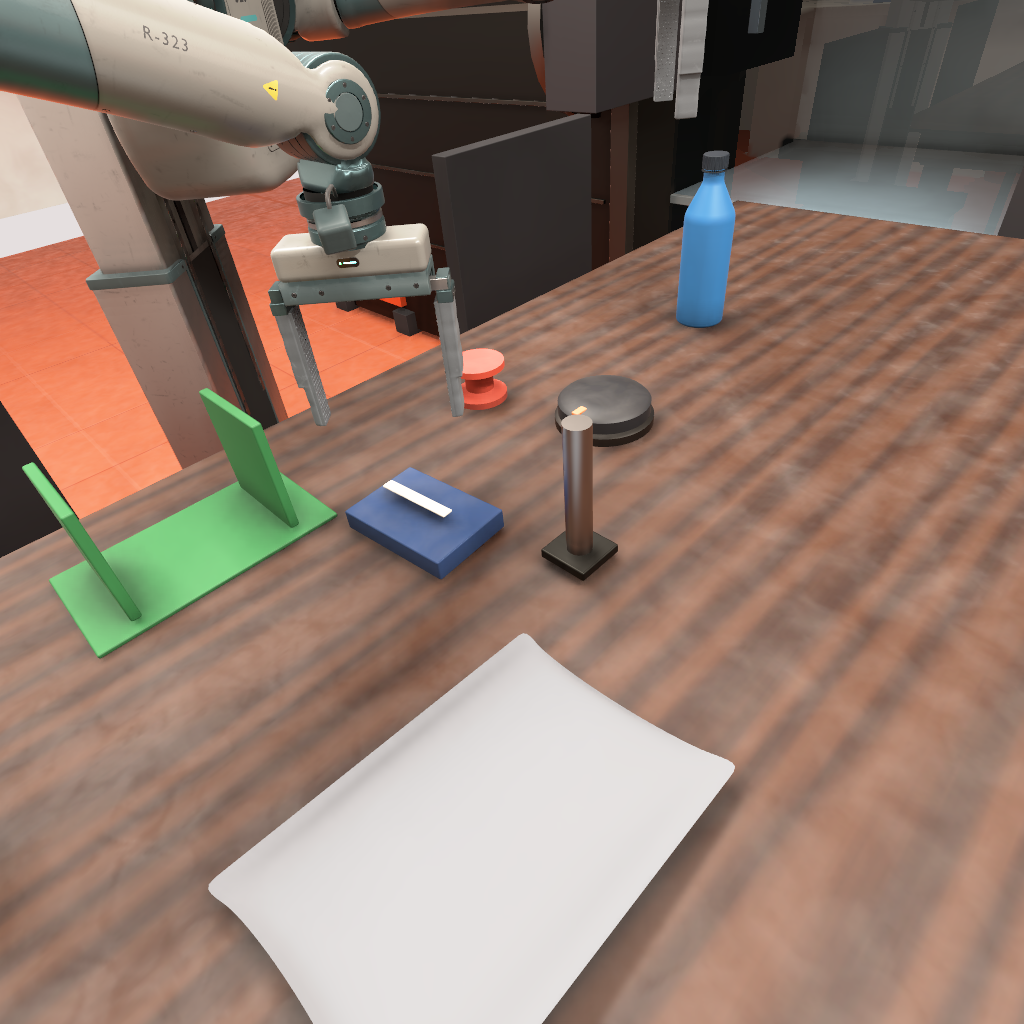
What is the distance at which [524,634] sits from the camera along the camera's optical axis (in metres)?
0.525

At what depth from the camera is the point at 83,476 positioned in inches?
88.74

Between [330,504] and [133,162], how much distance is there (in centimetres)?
53.6

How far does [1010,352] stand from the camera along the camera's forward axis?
0.808 metres

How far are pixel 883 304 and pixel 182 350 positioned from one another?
1054 millimetres

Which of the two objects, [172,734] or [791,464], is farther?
[791,464]

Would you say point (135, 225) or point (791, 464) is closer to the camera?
point (791, 464)

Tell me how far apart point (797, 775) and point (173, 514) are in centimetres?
63.4

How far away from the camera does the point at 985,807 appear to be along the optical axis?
393 mm

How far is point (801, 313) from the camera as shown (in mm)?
943

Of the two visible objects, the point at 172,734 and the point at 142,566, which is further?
the point at 142,566

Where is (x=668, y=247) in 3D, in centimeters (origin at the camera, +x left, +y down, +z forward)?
(-29.2, -49.4, 120.6)

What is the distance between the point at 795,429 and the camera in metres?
0.718

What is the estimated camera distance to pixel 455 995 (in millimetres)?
312

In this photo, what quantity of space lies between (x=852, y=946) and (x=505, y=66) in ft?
7.258

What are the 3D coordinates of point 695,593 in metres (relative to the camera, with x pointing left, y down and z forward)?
(-0.155, 0.069, 0.545)

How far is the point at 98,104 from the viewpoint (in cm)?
38.5

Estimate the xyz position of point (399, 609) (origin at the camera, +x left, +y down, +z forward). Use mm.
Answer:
(97, 84, 558)

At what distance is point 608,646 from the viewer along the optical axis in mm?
510

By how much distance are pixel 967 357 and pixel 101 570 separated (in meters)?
0.978

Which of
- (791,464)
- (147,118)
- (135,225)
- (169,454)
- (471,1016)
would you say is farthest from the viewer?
(169,454)

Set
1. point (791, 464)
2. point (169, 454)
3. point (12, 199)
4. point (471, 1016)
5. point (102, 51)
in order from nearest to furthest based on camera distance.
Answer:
point (471, 1016) → point (102, 51) → point (791, 464) → point (169, 454) → point (12, 199)

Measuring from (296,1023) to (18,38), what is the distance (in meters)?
0.535
